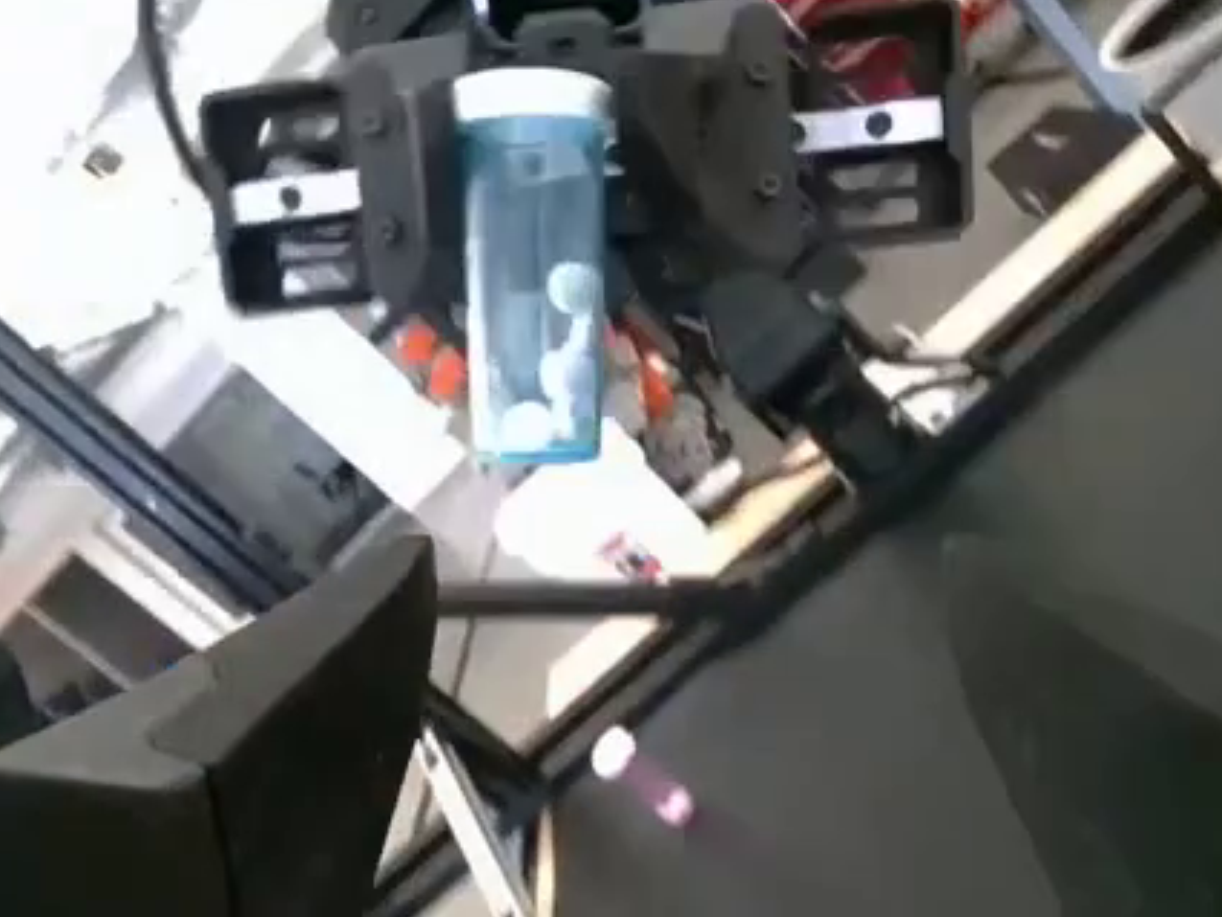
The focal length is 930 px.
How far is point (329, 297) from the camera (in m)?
0.248
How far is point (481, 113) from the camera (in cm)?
14.6
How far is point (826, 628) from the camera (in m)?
0.578
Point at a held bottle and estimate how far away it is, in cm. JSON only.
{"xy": [539, 277], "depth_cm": 15.0}
